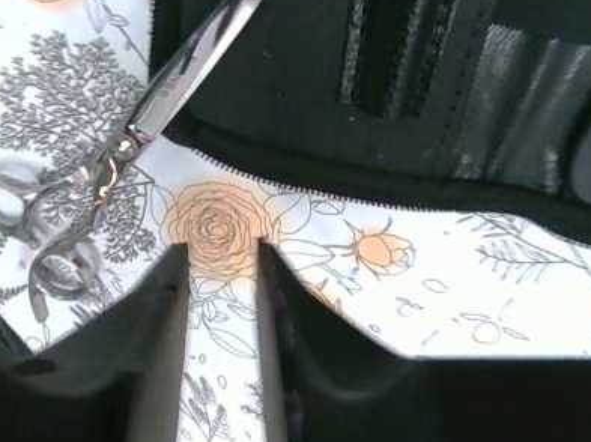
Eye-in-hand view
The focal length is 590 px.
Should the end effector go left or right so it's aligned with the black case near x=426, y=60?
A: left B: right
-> B
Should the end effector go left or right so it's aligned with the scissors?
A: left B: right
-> A
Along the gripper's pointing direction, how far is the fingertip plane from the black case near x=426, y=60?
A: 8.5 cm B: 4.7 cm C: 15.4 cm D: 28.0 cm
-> B
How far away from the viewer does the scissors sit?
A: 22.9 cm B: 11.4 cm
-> A
